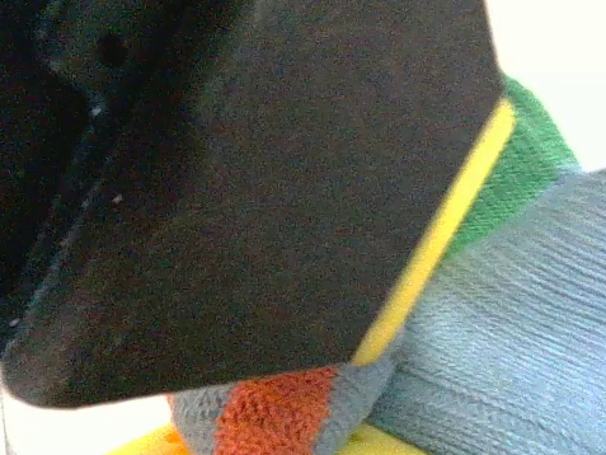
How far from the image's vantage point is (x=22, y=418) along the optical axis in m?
0.130

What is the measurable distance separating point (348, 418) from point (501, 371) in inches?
1.24

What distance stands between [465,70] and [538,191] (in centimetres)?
4.7

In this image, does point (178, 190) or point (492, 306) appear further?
point (492, 306)

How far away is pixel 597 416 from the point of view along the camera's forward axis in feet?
0.261

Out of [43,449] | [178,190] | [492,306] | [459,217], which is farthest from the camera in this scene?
[43,449]

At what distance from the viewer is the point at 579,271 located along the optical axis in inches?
3.34

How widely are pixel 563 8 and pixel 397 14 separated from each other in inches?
3.02

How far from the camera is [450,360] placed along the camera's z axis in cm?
8.7

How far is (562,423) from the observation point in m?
0.081

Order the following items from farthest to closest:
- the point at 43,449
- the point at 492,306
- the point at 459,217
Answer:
the point at 43,449 > the point at 492,306 > the point at 459,217

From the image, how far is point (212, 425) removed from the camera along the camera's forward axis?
2.57 inches

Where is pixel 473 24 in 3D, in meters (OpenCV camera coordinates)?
(0.017, -0.020, 0.052)

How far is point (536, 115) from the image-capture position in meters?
0.097

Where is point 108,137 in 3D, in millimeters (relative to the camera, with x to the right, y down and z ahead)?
(-16, -7, 40)

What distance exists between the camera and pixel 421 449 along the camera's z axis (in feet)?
0.255

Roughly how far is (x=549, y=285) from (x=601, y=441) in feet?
0.083

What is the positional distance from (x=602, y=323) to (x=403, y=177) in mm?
51

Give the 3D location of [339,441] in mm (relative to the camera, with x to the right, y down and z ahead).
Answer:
(5, 30, 68)

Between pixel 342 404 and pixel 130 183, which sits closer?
pixel 130 183

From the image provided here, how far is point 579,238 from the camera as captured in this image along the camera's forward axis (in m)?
0.087

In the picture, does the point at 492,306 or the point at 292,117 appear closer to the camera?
the point at 292,117
